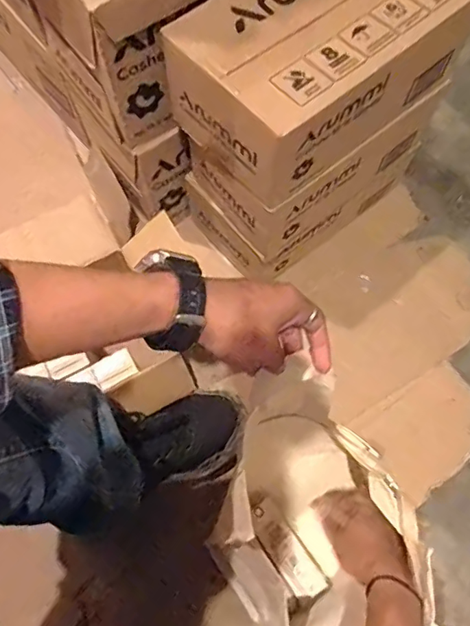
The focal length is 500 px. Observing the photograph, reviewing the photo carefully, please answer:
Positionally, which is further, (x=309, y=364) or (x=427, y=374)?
(x=427, y=374)

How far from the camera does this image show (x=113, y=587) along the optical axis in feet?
2.09

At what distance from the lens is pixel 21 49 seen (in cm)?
87.1

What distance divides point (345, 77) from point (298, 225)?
0.21m

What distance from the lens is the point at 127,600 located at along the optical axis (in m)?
0.63

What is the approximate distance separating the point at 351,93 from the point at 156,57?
212 mm

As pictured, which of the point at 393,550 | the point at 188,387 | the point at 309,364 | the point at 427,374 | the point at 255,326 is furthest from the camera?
the point at 427,374

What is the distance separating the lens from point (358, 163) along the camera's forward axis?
1.946 feet

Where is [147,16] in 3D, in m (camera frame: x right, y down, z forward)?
(-0.084, -0.285, 0.467)

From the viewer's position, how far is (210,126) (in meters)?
0.51

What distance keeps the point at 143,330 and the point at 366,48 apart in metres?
0.35

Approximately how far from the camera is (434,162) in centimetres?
82.2

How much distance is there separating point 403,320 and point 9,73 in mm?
809

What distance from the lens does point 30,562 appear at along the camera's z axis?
631 millimetres

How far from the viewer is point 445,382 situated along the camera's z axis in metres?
0.72

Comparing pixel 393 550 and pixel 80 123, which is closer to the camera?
pixel 393 550

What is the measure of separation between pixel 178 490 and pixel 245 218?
36.3 cm

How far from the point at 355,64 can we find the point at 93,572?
646mm

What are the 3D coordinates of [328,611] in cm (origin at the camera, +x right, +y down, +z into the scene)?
(9.7, 30.9, 54.6)

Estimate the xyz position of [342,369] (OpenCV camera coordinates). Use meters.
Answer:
(0.156, 0.081, 0.738)

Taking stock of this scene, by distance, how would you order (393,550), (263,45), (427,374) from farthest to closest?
(427,374), (393,550), (263,45)

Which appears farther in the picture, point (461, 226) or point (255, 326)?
point (461, 226)

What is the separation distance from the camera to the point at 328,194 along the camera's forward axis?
60.8 centimetres
